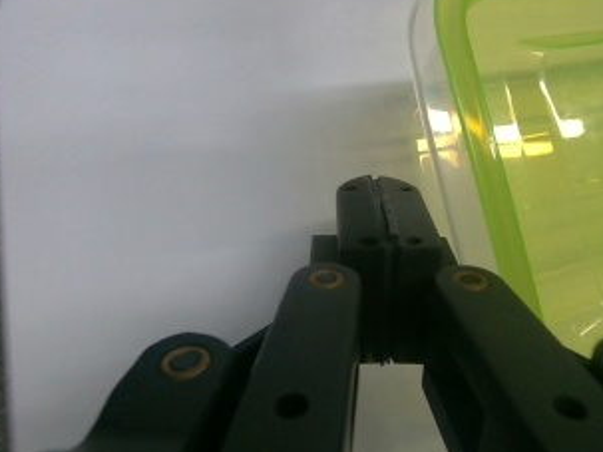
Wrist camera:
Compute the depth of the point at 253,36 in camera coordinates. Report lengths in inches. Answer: Somewhere near 4.9 inches.
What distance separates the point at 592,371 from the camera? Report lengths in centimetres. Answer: The depth is 5.8 centimetres.
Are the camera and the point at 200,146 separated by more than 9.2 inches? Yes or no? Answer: no
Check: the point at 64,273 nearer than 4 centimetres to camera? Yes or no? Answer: no
